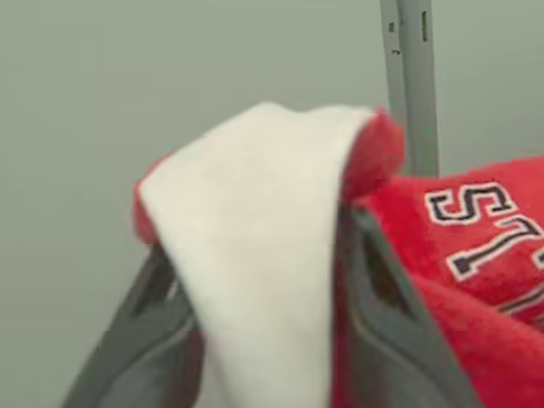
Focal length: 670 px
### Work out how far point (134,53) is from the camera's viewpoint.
55.5 centimeters

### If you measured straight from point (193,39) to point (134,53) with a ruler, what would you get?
5.9 centimeters

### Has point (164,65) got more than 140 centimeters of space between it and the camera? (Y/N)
N

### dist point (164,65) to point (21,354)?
27.9 centimeters

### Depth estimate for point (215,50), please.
60.3 centimeters

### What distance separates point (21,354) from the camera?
56.0 centimeters

